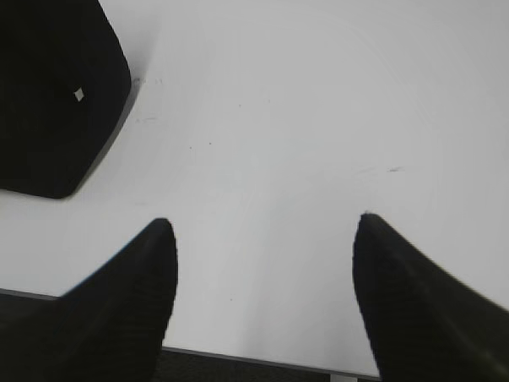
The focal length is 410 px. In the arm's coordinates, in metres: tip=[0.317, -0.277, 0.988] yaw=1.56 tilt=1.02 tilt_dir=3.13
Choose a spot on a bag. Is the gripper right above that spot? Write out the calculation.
Bag: pixel (51, 87)
Going straight down, the gripper lands at: (263, 370)
Offset right in the picture: about -0.174 m
Offset up in the picture: about 0.203 m
Picture right, in the arm's axes = (cos(yaw), sin(yaw)) = (cos(1.56), sin(1.56)) = (0.011, 1.000)
Picture up, in the arm's axes = (-sin(yaw), cos(yaw)) = (-1.000, 0.011)
Move = offset right * picture right + offset up * picture up = -0.174 * (0.011, 1.000) + 0.203 * (-1.000, 0.011) = (-0.205, -0.172) m
New position = tip + move = (0.317, -0.277) + (-0.205, -0.172) = (0.112, -0.449) m
Distance to move = sqrt((-0.205)^2 + (-0.172)^2) = 0.268 m
Lined up (within 0.02 m)? 0.268 >= 0.02, so no
